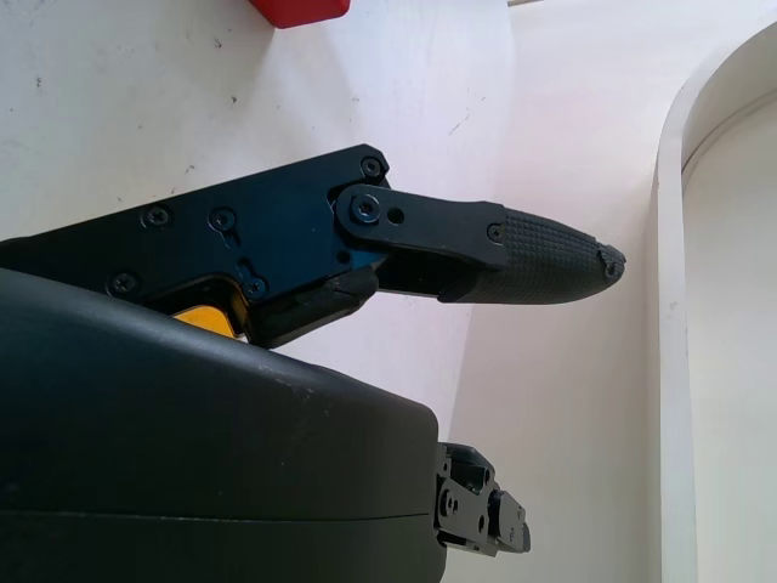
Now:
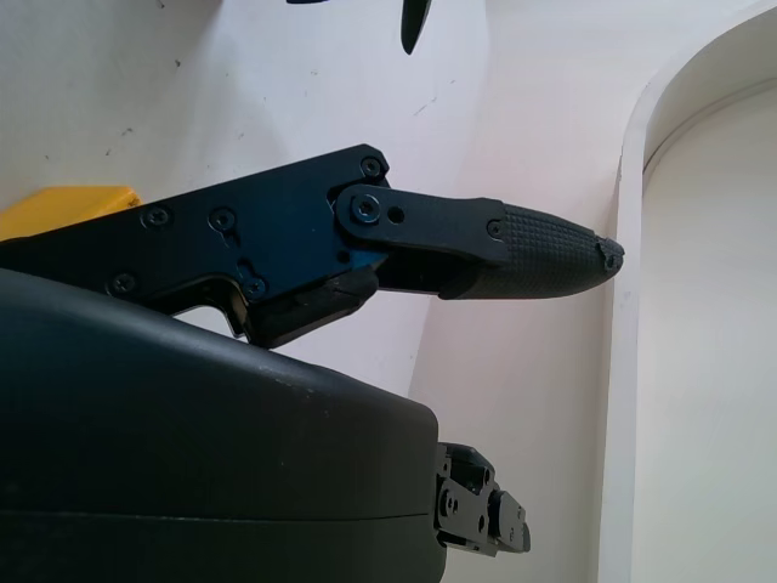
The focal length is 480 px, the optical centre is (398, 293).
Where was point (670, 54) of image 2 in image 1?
[702, 56]
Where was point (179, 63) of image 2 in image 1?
[235, 99]
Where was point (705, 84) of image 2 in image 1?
[742, 85]
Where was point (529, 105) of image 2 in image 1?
[558, 115]
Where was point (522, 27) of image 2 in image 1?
[547, 38]
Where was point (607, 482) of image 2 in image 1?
[664, 499]
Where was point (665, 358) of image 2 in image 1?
[714, 368]
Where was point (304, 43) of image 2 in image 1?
[345, 68]
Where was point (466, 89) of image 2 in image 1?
[494, 102]
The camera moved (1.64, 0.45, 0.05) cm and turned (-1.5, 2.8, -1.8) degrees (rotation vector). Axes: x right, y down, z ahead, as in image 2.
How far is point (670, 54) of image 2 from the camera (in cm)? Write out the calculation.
In image 1: (702, 56)
Lens distortion: small
Corrected for the turn = (702, 56) rotated by (1.5, -2.8, 1.8) degrees = (681, 57)
Shift in x = 681 − 670 = 11 px
Pixels from centre = 681 − 398 = 283 px
Depth = (focal length × move right − pixels from centre × move ahead) / shift = (480 × 1.64 − 283 × 0.05) / 11 = (787.2 − 14.15) / 11 = 773.05 / 11 = 70.3 cm
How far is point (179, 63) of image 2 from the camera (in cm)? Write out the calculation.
In image 1: (235, 99)
Lens distortion: small
Corrected for the turn = (235, 99) rotated by (1.5, -2.8, 1.8) degrees = (213, 75)
Shift in x = 213 − 179 = 34 px
Pixels from centre = 213 − 398 = -185 px
Depth = (focal length × move right − pixels from centre × move ahead) / shift = (480 × 1.64 − (-185) × 0.05) / 34 = (787.2 − (-9.25)) / 34 = 796.45 / 34 = 23.4 cm
